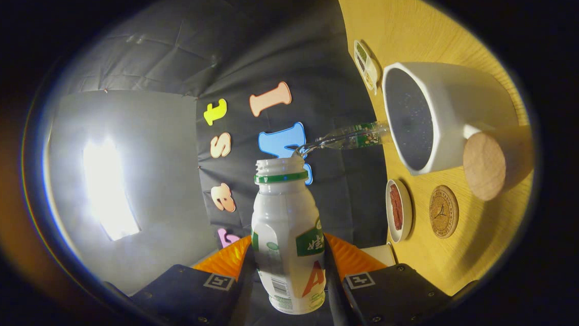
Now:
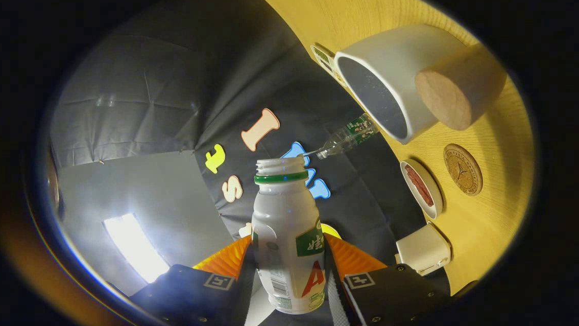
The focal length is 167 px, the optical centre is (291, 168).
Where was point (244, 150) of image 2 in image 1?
[247, 113]
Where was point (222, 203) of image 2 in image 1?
[206, 156]
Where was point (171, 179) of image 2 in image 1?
[164, 122]
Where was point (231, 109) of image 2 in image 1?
[250, 71]
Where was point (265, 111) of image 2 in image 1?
[282, 84]
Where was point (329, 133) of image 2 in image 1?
[335, 126]
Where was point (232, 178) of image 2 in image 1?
[224, 135]
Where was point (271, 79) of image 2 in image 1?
[303, 56]
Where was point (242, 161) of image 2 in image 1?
[241, 122]
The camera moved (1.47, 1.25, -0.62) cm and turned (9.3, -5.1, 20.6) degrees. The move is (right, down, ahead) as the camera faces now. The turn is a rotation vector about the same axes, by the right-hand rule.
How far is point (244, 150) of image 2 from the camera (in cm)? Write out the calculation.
Same point in image 1: (247, 113)
Lens distortion: too large to triangulate
Estimated depth ~ 104.0 cm
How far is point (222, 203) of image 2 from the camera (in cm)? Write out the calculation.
Same point in image 1: (206, 156)
Lens distortion: too large to triangulate
Estimated depth ~ 122.4 cm
